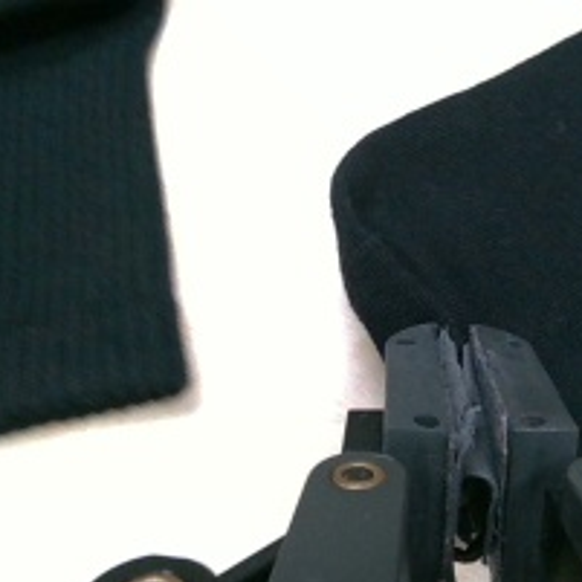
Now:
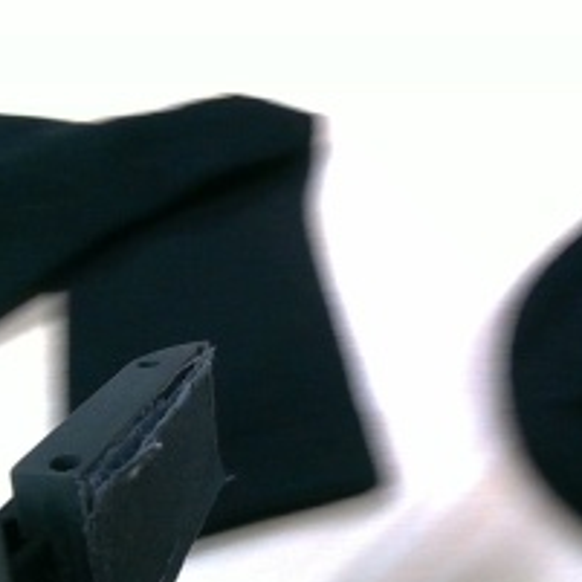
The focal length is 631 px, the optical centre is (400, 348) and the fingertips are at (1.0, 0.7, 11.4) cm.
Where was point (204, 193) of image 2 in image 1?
[13, 39]
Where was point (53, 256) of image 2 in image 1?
out of view
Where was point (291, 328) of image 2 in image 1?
[98, 204]
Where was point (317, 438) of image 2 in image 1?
[108, 333]
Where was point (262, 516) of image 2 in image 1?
[38, 422]
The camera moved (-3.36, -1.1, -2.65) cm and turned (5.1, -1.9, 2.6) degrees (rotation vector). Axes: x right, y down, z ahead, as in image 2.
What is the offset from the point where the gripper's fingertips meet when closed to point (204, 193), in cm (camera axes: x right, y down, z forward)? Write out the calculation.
Same point in image 1: (13, 39)
Lens distortion: small
Corrected for the turn = (13, 39) rotated by (-5.1, 1.9, -2.6) degrees = (43, 127)
Parallax in x = 43 - 204 = -161 px
Pixels from centre = 43 - 400 = -357 px
Depth = (focal length * move right - pixels from centre * move ahead) / parallax = (631 * (-3.36) - (-357) * (-2.65)) / (-161) = (-2120.16 - 946.05) / (-161) = -3066.21 / (-161) = 19.0 cm
Right of the camera = (x - centre x) * depth / focal length = (204 - 400) * 19.0 / 631 = -5.9 cm
Down from the camera = (y - centre y) * depth / focal length = (193 - 348) * 19.0 / 631 = -4.7 cm
Offset = (right, down, depth) - fingertips = (-5.9, -4.7, 19.0) - (1.0, 0.7, 11.4) = (-6.9, -5.4, 7.6) cm
Is that point where the fingertips would close? no
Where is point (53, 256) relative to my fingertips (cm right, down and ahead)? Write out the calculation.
Same point in image 1: out of view, so can't triangulate
Depth by eye ~ 17.7 cm
Right of the camera = (x - centre x) * depth / focal length = (53 - 400) * 17.7 / 631 = -9.7 cm
Down from the camera = (y - centre y) * depth / focal length = (256 - 348) * 17.7 / 631 = -2.6 cm
Offset = (right, down, depth) - fingertips = (-9.7, -2.6, 17.7) - (1.0, 0.7, 11.4) = (-10.7, -3.3, 6.3) cm
Is that point where the fingertips would close? no
